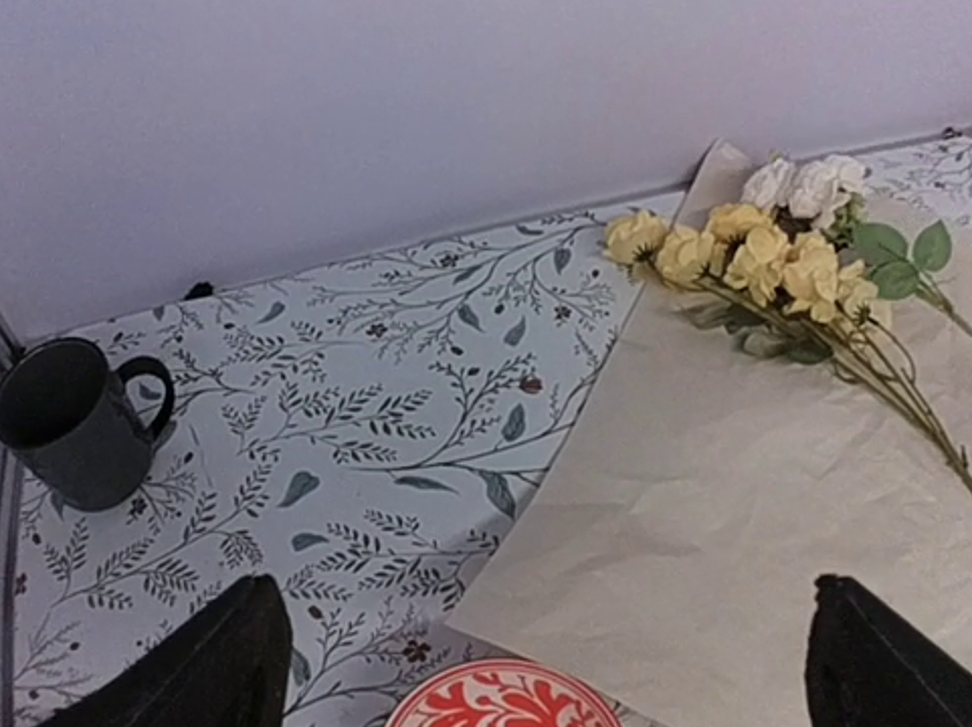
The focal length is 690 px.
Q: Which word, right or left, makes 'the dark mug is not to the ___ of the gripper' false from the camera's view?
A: Left.
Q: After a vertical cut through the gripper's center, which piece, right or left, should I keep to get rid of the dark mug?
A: Right.
